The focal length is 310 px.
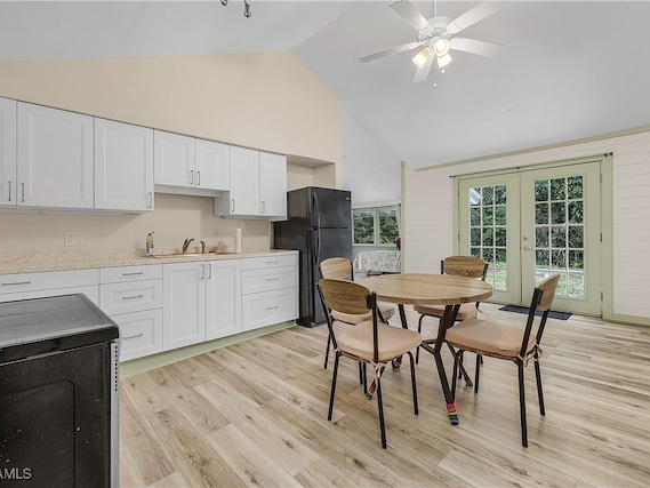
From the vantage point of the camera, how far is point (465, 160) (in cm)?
532

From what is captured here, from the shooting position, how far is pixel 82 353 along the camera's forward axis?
761 millimetres

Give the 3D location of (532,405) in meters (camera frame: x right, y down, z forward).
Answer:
(1.38, 1.07, 2.08)

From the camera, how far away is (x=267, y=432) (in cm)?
178

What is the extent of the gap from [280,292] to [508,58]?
3580mm

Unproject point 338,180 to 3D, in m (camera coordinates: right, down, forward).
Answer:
(0.20, -0.93, 4.51)

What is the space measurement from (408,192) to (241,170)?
371cm

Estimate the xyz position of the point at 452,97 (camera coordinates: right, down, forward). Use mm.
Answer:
(1654, -1895, 4040)

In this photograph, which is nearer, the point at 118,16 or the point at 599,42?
the point at 118,16

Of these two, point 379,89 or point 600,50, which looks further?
point 379,89

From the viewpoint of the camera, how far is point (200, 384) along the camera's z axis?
2.36 meters

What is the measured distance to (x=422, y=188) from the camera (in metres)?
5.94

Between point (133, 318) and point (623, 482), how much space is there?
3164 millimetres

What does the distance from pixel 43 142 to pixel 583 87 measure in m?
5.19

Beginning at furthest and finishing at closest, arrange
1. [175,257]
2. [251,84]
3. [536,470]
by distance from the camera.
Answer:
[251,84]
[175,257]
[536,470]

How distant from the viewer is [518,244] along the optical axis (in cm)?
484

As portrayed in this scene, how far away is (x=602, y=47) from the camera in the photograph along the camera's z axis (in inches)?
119

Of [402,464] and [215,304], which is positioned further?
[215,304]

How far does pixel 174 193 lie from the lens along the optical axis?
3213 mm

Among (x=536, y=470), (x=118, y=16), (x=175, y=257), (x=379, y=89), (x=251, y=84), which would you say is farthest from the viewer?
(x=379, y=89)

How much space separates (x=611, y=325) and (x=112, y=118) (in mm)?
5837

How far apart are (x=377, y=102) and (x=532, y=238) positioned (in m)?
3.08

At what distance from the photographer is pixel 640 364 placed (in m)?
2.71
